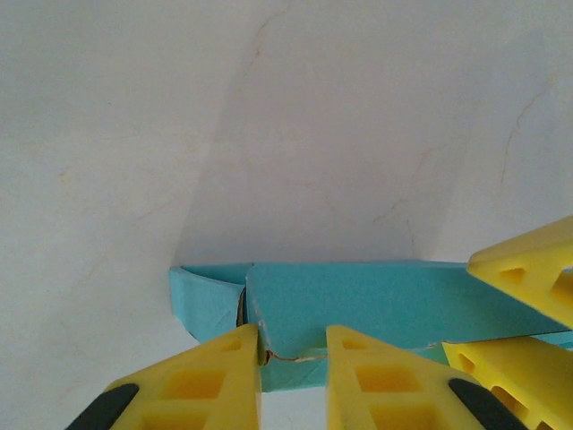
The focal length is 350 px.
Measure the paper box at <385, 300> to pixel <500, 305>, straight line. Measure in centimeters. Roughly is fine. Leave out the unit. 5
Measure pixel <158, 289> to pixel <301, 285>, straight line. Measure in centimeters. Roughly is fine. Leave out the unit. 12
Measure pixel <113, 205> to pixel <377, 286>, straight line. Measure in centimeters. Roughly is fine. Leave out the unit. 15
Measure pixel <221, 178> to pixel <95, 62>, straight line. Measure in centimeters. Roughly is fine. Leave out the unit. 10
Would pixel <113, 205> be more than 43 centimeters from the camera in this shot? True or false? false
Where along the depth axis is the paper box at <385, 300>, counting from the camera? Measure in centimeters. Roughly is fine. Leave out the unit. 12
